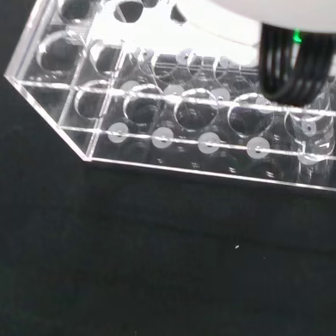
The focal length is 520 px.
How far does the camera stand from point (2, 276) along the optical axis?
9.89 inches

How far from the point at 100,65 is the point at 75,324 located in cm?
12.1

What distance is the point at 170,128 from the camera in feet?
0.84

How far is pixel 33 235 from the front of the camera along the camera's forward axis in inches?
10.09

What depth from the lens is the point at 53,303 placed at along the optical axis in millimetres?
239

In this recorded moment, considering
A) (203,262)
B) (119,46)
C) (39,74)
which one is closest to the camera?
(39,74)

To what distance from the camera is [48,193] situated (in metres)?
0.26

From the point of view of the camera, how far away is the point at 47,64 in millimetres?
216

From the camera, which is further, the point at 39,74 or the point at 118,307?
the point at 118,307

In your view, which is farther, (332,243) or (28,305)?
(28,305)

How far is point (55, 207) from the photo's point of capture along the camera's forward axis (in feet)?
0.85

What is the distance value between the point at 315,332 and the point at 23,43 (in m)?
0.16

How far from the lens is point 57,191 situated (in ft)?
0.86

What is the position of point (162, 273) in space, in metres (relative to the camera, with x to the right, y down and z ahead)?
(-0.002, 0.047, 0.232)

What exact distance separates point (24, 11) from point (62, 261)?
159mm

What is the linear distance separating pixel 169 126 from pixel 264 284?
0.09 metres

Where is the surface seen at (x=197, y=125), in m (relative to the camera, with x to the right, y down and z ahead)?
(0.014, -0.020, 0.252)
